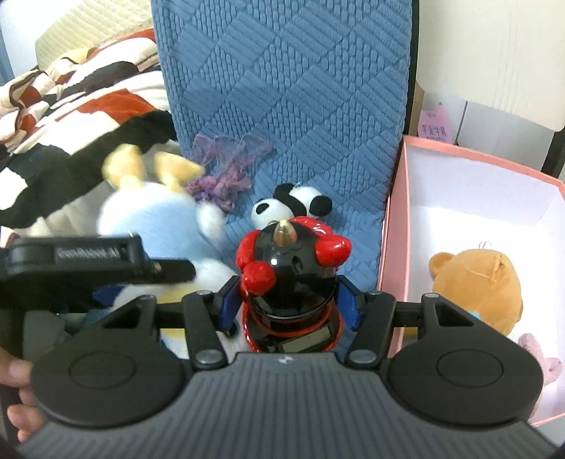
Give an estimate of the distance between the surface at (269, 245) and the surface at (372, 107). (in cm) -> about 23.4 cm
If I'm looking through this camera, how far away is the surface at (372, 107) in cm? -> about 27.2 cm
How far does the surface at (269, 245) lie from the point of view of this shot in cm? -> about 11.7 cm
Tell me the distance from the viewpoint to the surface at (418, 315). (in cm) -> about 8.3 cm
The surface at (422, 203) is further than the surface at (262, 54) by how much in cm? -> about 9.1 cm
